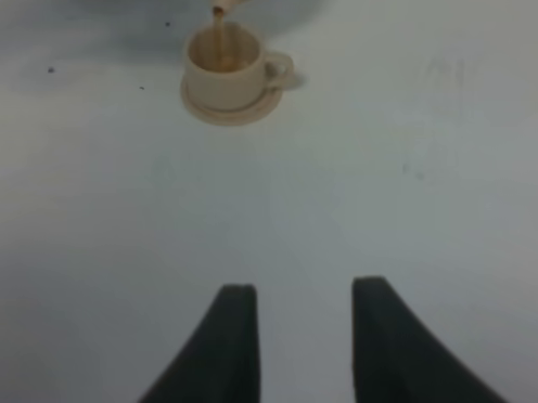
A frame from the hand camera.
| the tea at x=218, y=13 left-right offset relative to the gripper (inches) | left by 1.6 |
| end effector to the brown teacup at x=222, y=81 axial (inches) | 12.4 |
| the brown teacup at x=222, y=81 horizontal offset from tool tip (inches) | left by 1.4 |
| the tea at x=218, y=13 offset from the jaw tips along pointing direction (inches) | 13.4 |
